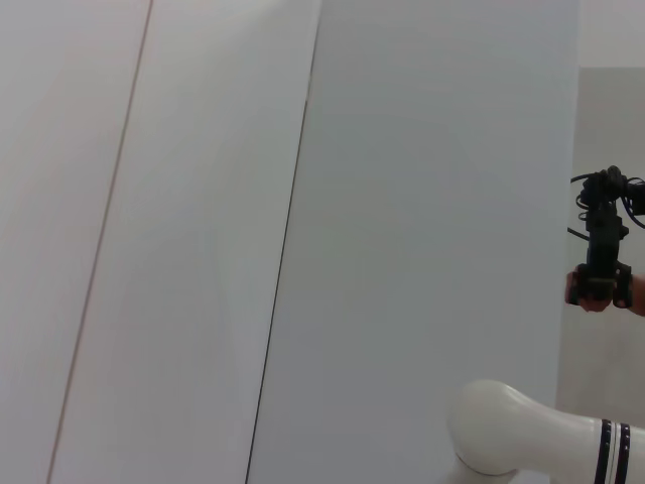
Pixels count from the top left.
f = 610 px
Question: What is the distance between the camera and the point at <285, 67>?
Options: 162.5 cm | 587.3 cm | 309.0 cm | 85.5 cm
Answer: 85.5 cm

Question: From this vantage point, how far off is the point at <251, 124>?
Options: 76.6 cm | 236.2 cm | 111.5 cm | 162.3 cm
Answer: 76.6 cm

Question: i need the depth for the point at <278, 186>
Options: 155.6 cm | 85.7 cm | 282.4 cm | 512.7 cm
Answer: 85.7 cm

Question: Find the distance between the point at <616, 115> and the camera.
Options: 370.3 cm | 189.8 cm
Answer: 189.8 cm

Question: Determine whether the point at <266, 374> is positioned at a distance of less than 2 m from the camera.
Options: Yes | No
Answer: Yes

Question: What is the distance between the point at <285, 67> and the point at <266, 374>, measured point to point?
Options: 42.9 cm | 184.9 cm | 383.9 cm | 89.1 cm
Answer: 42.9 cm

